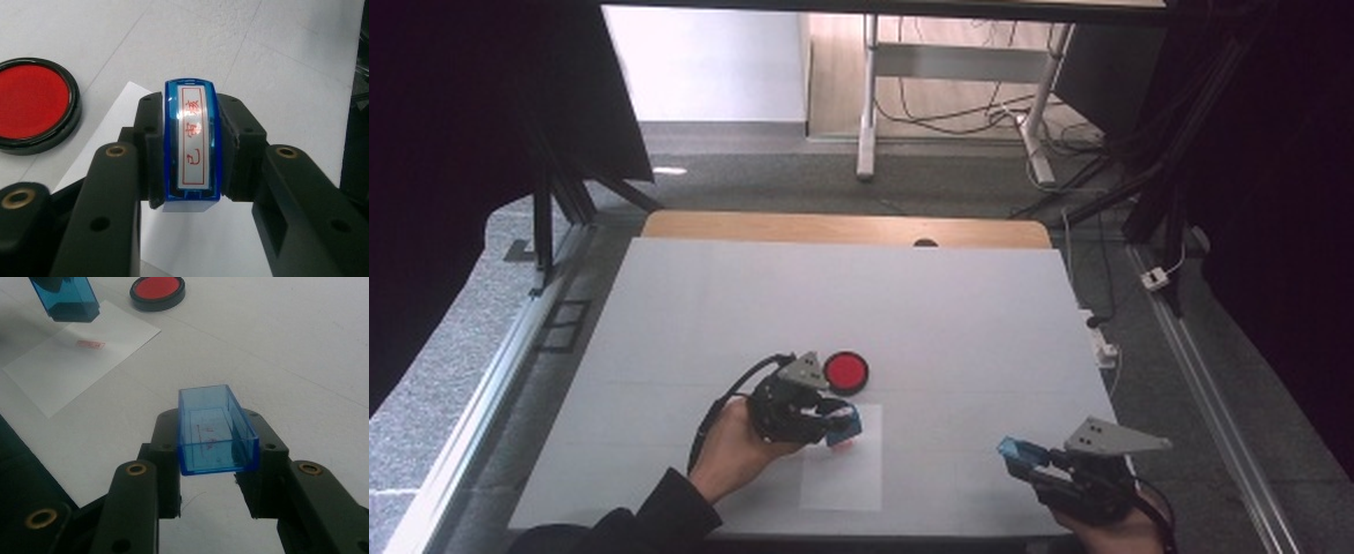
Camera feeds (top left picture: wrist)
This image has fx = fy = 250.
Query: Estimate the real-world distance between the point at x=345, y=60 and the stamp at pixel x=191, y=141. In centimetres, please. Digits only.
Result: 23.3
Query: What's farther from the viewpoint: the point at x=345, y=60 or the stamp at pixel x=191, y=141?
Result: point at x=345, y=60
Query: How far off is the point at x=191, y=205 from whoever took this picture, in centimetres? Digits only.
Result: 9.9
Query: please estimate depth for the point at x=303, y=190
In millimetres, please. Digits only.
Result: 64
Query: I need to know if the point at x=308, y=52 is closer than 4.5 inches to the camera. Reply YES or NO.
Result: NO
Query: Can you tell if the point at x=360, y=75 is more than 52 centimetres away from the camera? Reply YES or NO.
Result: YES
